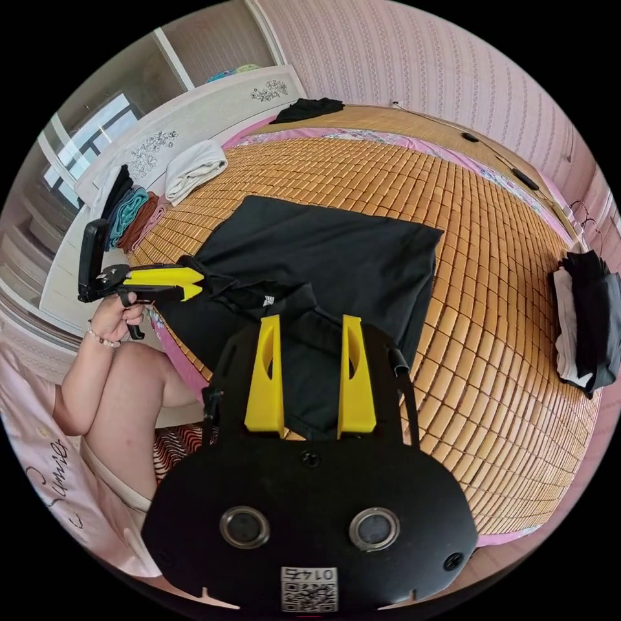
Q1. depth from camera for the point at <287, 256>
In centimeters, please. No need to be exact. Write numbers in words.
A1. Thirty centimetres.

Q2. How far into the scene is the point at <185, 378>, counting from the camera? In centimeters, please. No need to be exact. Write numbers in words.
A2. Twenty-eight centimetres.

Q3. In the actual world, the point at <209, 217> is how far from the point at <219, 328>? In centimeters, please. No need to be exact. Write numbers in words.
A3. Thirty-six centimetres.

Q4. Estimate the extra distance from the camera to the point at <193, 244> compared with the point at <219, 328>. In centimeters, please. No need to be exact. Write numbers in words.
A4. Twelve centimetres.

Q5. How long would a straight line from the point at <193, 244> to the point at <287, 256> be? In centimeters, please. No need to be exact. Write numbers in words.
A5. Thirty centimetres.

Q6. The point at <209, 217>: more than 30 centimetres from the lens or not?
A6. Yes.

